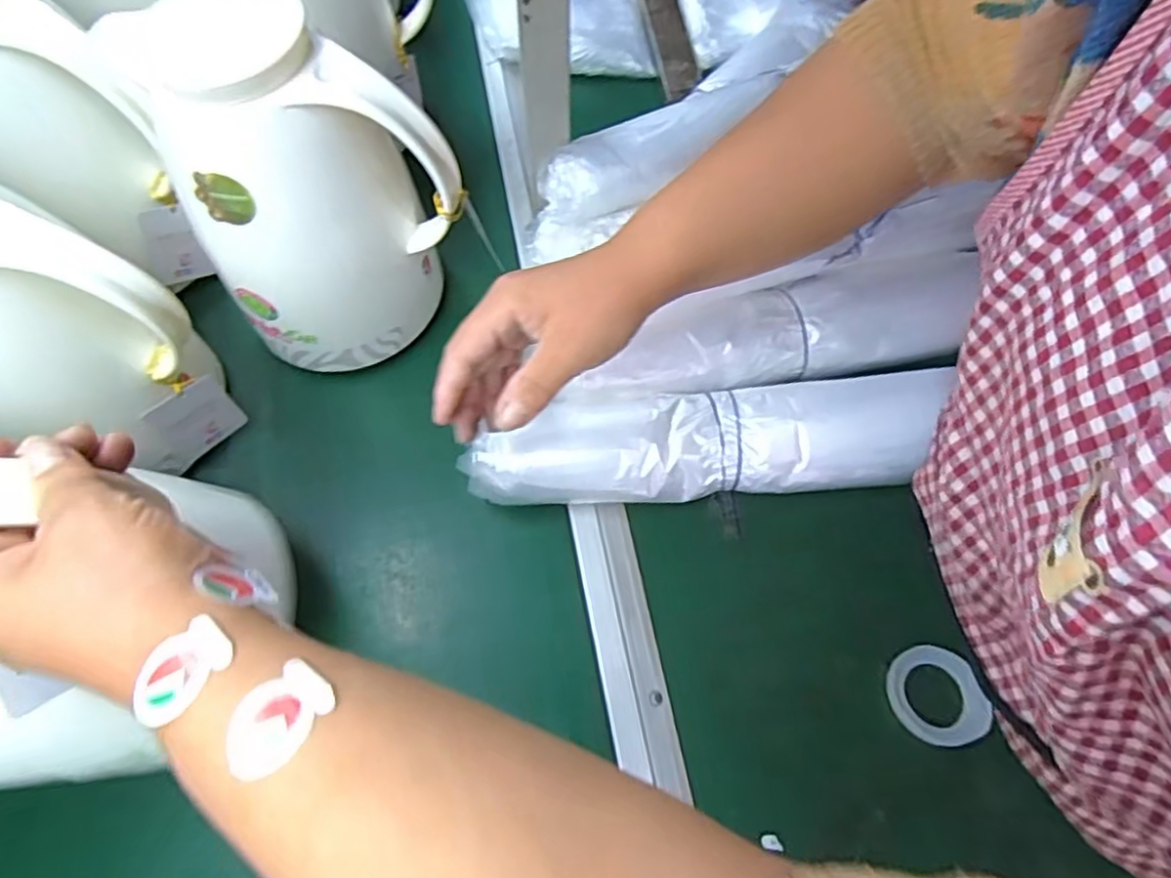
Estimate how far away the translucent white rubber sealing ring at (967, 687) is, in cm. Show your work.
Edges: (888, 703), (991, 703)
True span ≈ 6.5 cm
Apparent span = 991 − 888 = 103 px
Focal length ≈ 680 px
Depth = focal length × true span ÷ apparent span = 680 × 6.5 ÷ 103 = 42.9 cm
